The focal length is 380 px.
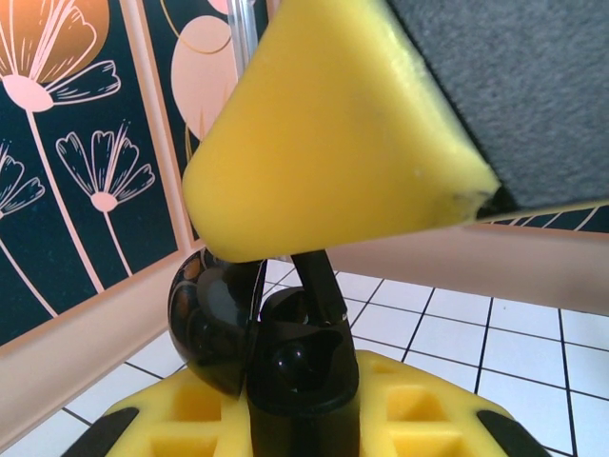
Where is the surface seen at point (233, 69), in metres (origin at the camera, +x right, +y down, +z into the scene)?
(-0.148, -0.344, 0.803)

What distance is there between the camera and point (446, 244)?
2.463 feet

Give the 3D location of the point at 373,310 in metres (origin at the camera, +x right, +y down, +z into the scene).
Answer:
(0.125, 0.142, 0.666)

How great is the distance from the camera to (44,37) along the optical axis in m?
0.487

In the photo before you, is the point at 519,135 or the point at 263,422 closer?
the point at 519,135

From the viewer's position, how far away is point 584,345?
534 mm

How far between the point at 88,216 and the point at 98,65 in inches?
8.86

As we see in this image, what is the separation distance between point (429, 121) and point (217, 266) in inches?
1.98

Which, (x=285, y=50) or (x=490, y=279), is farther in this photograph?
(x=490, y=279)

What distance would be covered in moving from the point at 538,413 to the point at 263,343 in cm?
50.3

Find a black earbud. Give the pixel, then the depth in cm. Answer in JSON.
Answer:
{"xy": [211, 319], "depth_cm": 6.3}

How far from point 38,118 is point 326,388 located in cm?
57.8

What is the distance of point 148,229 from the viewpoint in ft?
2.160

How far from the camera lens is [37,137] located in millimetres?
492

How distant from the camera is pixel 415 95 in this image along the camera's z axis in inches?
1.48

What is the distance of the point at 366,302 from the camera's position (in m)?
0.694

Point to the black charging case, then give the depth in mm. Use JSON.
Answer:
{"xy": [304, 367], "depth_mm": 70}

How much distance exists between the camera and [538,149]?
1.45 inches

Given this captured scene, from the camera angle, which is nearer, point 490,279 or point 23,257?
point 23,257
